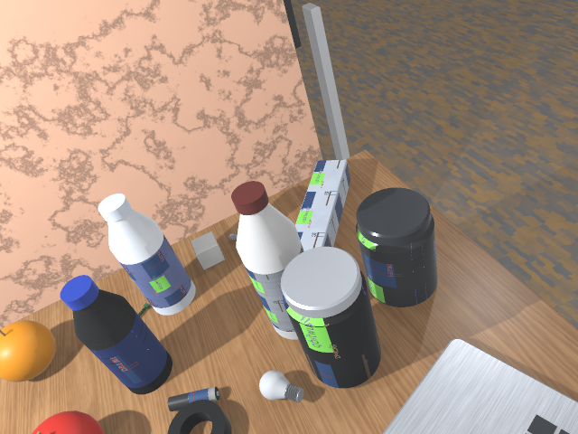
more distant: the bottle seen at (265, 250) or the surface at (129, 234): the surface at (129, 234)
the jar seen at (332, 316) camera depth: 38 centimeters
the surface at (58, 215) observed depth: 83 centimeters
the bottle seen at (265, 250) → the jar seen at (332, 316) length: 8 centimeters
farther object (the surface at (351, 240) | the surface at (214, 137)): the surface at (214, 137)
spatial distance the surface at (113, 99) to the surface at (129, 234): 35 centimeters
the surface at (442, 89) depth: 213 centimeters
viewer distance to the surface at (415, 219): 43 centimeters
